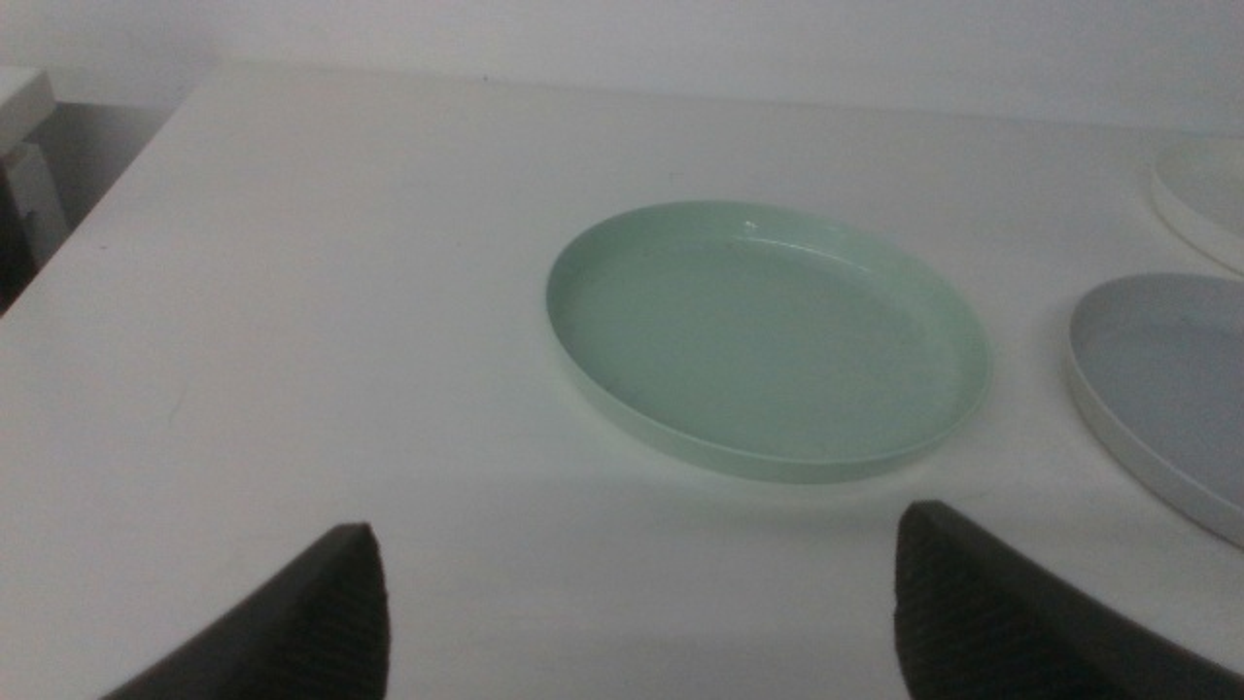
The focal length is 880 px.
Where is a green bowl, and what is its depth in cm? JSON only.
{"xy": [764, 335], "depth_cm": 38.2}
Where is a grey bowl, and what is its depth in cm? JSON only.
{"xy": [1167, 389], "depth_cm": 37.8}
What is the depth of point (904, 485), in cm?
32.0
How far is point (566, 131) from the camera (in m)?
0.551
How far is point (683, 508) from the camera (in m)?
0.301
